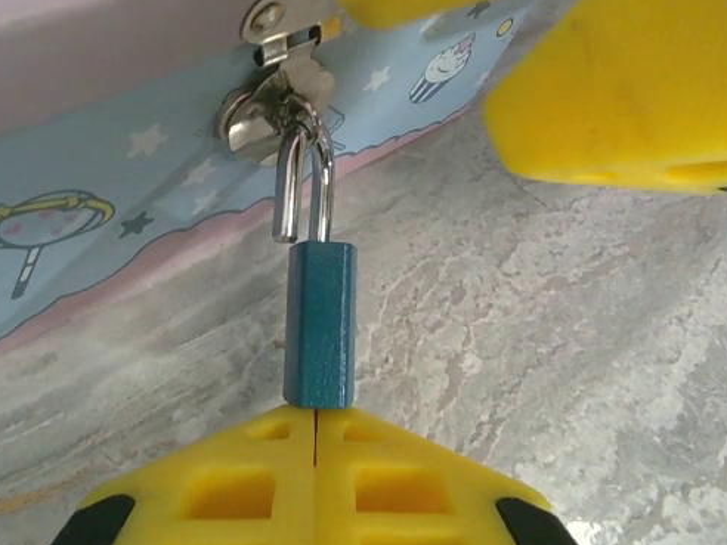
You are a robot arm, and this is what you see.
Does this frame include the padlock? Yes
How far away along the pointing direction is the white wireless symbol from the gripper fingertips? Not in this picture
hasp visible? Yes
